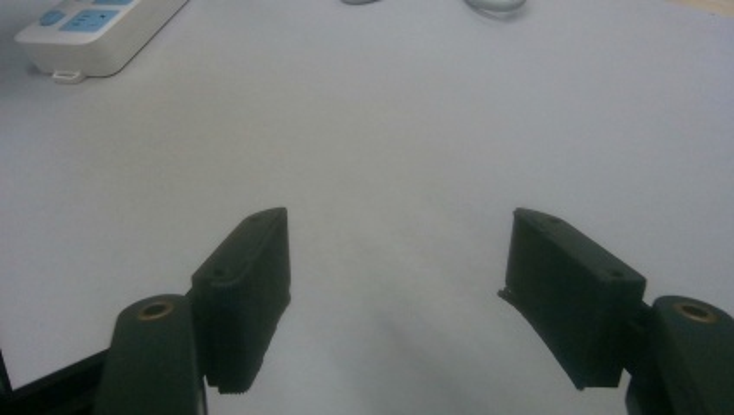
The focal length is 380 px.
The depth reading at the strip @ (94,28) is 27.0 cm.
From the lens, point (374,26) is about 30.3 cm away.
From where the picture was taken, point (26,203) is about 21.2 cm away.
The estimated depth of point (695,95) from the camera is 24.0 cm.
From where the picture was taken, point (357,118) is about 24.0 cm away.
